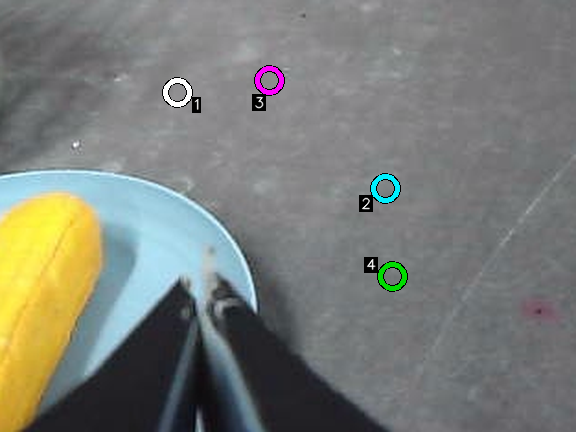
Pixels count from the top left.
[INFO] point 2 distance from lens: 14.3 inches
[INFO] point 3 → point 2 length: 4.8 inches
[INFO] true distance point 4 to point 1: 7.5 inches
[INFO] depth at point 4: 12.6 inches
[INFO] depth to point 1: 17.9 inches
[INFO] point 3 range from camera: 17.8 inches
